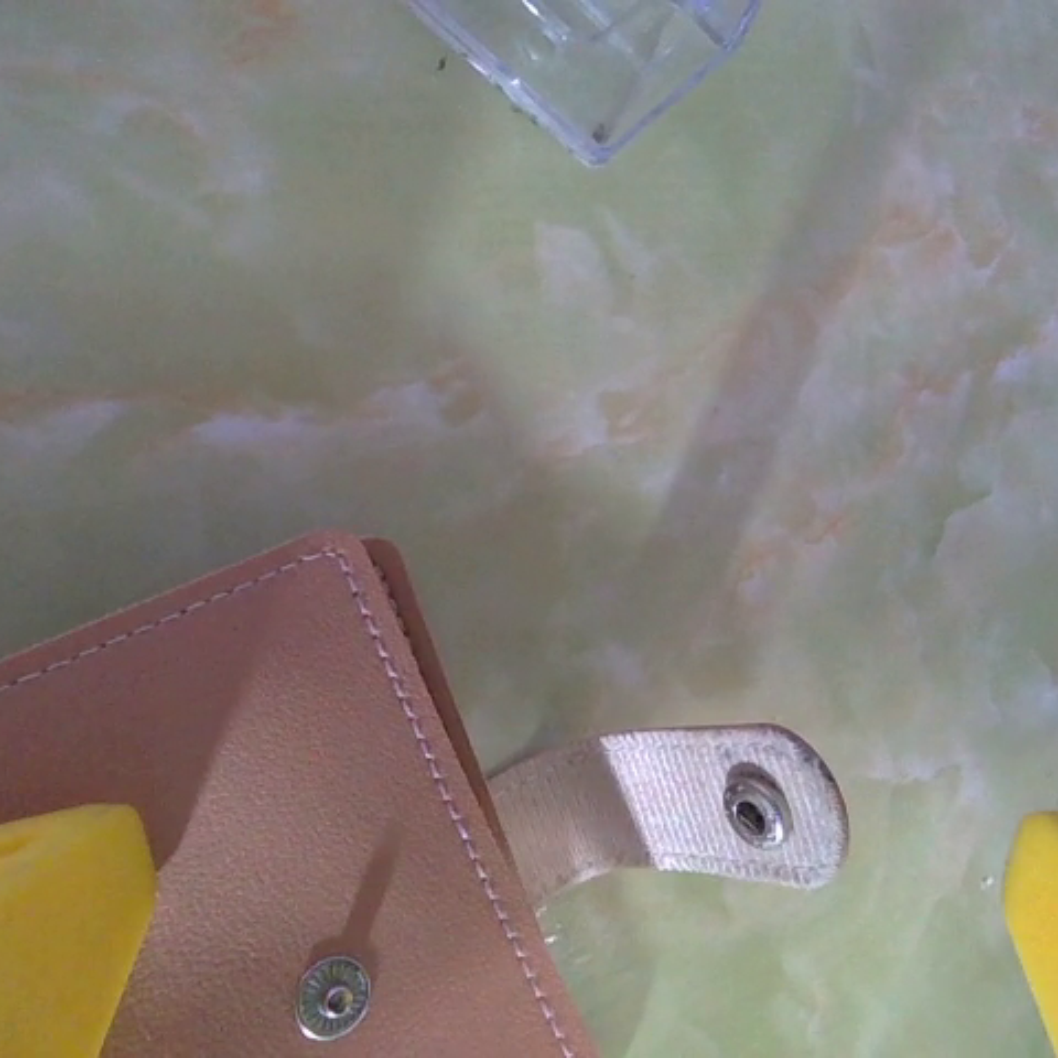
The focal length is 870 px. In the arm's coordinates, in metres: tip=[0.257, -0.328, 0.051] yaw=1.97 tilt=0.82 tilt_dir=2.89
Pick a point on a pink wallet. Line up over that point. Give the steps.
Pink wallet: pixel (263, 706)
Where the gripper would land: (474, 766)
Offset right in the picture ~ -0.028 m
Offset up in the picture ~ 0.009 m
Picture right, in the arm's axes = (cos(yaw), sin(yaw)) = (cos(1.97), sin(1.97)) = (-0.389, 0.921)
Picture up, in the arm's axes = (-sin(yaw), cos(yaw)) = (-0.921, -0.389)
Move = offset right * picture right + offset up * picture up = -0.028 * (-0.389, 0.921) + 0.009 * (-0.921, -0.389) = (0.003, -0.029) m
Target = tip + move = (0.257, -0.328) + (0.003, -0.029) = (0.260, -0.357) m
Distance to move = sqrt(0.003**2 + (-0.029)**2) = 0.029 m
Already lined up (within 0.02 m)? 0.029 >= 0.02, so no
